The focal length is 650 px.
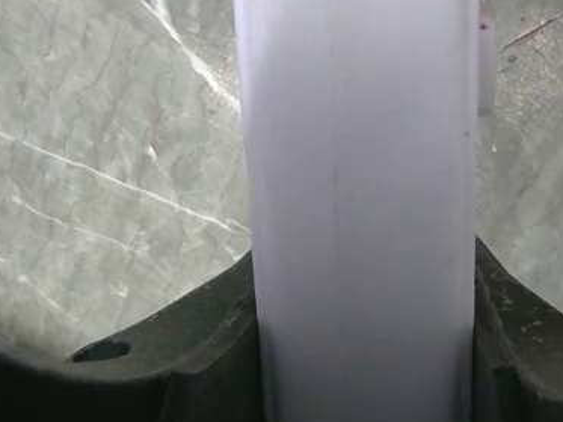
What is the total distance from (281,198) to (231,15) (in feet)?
0.397

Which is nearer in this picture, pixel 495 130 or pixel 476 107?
pixel 476 107

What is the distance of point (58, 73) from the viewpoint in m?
0.208

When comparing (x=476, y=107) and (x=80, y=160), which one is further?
(x=80, y=160)

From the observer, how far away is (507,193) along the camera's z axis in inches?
8.06

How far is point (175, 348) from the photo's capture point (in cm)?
8.3

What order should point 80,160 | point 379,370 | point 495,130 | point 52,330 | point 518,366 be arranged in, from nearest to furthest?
point 518,366 → point 379,370 → point 495,130 → point 80,160 → point 52,330

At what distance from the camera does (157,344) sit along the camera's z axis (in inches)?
3.30

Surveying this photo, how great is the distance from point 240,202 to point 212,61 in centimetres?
4.8

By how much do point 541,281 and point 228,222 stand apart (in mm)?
109

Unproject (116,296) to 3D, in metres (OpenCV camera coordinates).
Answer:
(-0.056, 0.029, 0.246)

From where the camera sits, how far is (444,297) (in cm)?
8.5

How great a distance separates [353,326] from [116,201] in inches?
6.05

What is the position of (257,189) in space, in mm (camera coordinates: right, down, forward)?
(-3, -3, 85)

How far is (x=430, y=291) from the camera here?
0.084 metres

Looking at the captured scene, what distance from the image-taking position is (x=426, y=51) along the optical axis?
0.074 meters

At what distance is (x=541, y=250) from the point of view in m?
0.213

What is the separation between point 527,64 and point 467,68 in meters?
0.122

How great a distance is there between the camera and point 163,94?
0.206 m

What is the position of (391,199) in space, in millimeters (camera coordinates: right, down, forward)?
(14, -1, 81)

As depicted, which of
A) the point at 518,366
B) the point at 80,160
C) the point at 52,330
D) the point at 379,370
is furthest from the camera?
the point at 52,330

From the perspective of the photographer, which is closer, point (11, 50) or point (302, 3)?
point (302, 3)
